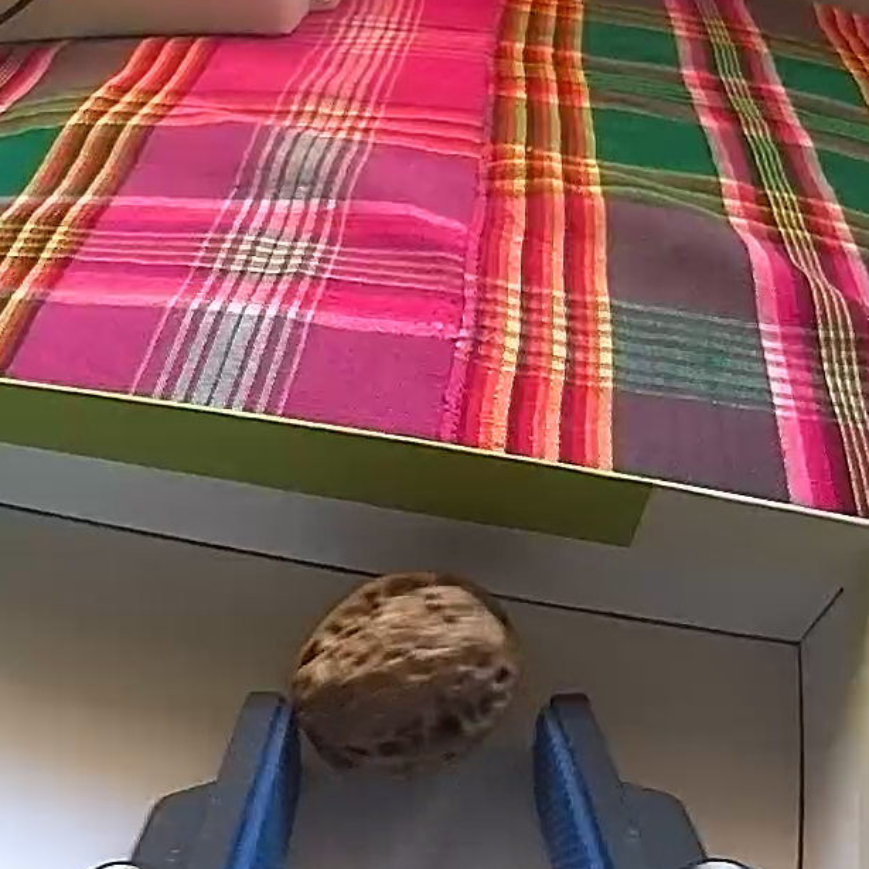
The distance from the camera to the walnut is 107 mm.
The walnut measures 30 mm across.
